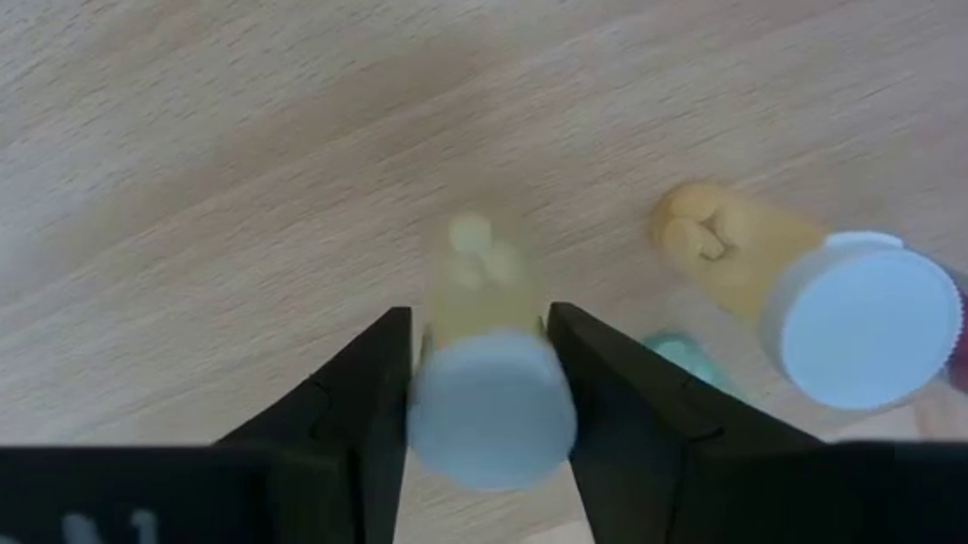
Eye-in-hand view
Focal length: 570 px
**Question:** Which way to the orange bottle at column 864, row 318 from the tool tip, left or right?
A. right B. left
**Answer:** A

